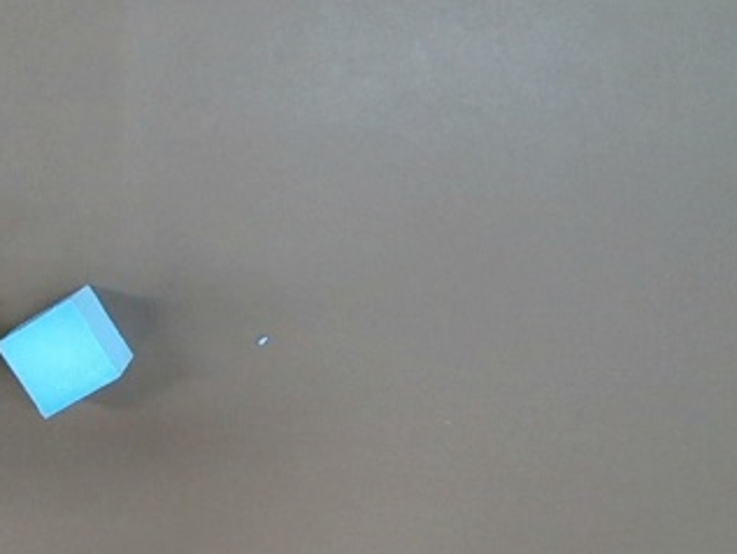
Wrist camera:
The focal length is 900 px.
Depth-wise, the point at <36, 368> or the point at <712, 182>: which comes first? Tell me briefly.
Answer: The nearer one is the point at <36, 368>.
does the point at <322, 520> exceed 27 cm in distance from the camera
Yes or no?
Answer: Yes.
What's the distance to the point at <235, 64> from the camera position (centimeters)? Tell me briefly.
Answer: The camera is 60.6 cm from the point at <235, 64>.
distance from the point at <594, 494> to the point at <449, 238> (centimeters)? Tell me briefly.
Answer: Around 21.8 cm, point to point.
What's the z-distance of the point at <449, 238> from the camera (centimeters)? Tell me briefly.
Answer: 63.8 cm, roughly.
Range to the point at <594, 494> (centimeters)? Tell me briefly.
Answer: 67.5 cm.
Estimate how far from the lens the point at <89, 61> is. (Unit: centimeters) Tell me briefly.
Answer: Around 59.6 cm.
